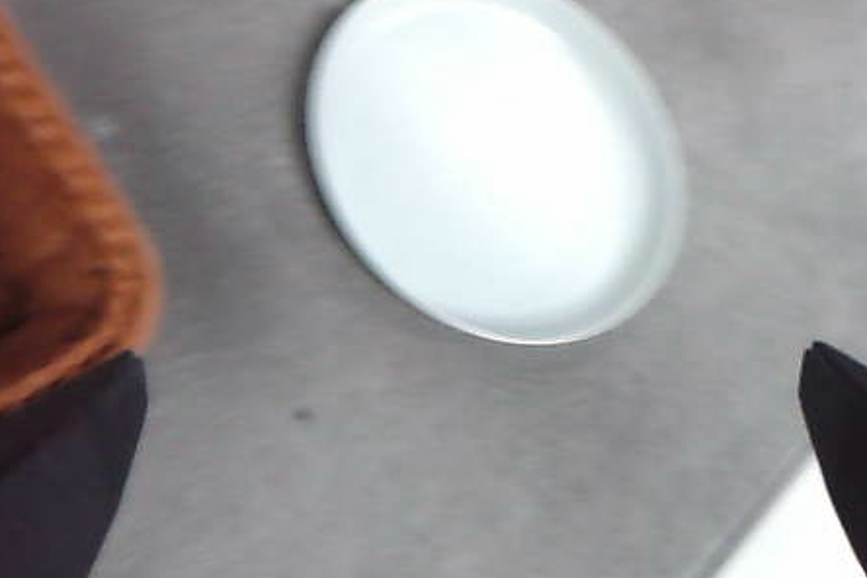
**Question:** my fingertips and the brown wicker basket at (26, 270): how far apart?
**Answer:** around 9.4 in

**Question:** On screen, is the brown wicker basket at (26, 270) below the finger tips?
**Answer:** no

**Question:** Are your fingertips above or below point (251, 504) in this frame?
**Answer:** above

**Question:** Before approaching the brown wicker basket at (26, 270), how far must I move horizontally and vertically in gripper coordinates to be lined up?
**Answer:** 6.1 in to the left, 2.8 in down

